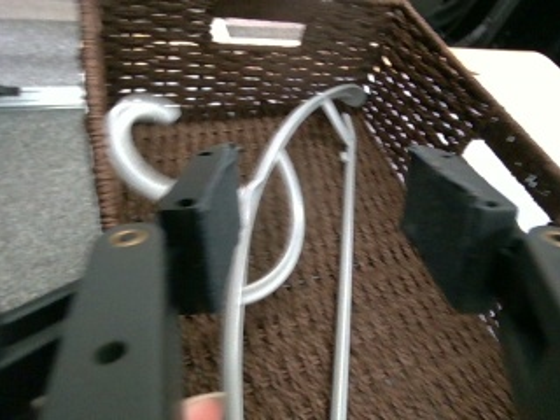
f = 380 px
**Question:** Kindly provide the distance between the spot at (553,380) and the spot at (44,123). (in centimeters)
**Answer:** approx. 154.0 cm

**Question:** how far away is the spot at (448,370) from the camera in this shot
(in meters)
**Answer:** approx. 0.257 m

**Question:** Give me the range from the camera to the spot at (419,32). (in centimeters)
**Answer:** approx. 32.3 cm

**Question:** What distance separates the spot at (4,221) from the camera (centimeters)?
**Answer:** approx. 107.9 cm

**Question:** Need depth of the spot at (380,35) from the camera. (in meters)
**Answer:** approx. 0.357 m

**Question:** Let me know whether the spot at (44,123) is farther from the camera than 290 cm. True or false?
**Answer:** false

